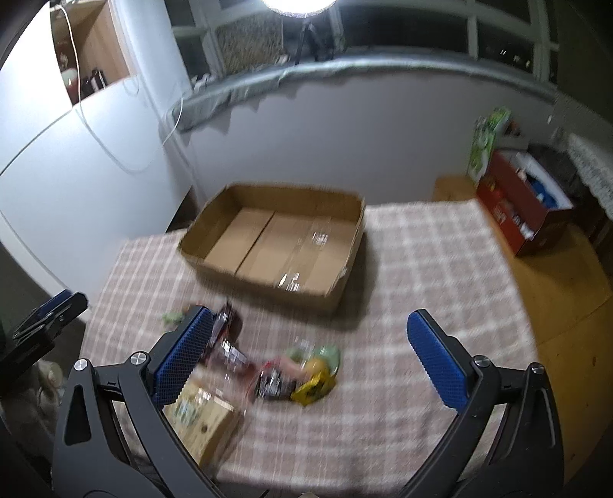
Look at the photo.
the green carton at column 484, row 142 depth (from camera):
0.592 m.
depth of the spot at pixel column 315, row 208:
0.385 m.
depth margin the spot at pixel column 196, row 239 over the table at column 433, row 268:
0.070 m.
